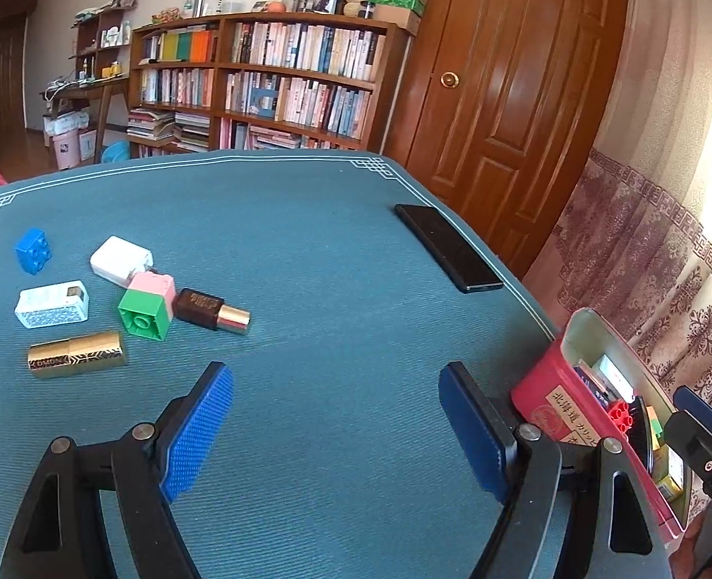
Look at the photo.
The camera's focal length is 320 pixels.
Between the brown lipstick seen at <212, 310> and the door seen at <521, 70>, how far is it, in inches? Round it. 54 inches
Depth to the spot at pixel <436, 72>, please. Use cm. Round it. 106 centimeters
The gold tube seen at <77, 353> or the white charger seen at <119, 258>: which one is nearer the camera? the gold tube
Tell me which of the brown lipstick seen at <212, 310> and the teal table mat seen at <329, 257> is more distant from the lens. the teal table mat
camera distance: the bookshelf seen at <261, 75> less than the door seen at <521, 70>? nope
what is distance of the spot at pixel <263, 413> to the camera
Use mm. 189 millimeters
